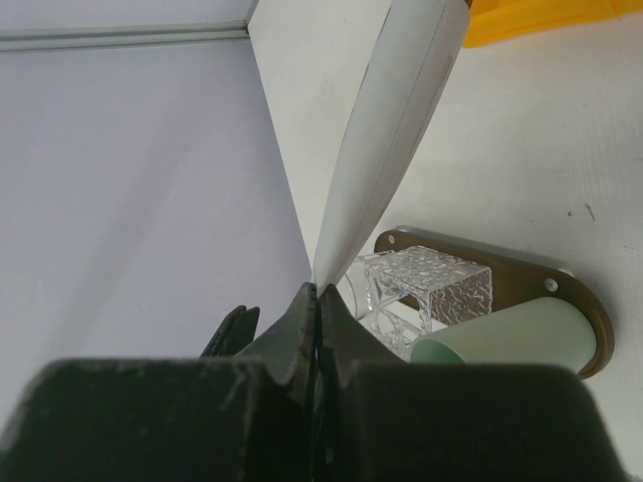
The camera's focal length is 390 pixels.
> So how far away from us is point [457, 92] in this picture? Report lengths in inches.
15.2 inches.
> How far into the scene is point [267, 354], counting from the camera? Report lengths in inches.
3.1 inches.
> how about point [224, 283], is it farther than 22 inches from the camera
Yes.
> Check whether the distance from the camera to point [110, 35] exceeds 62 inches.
No.
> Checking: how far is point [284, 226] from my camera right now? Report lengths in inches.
36.5 inches.
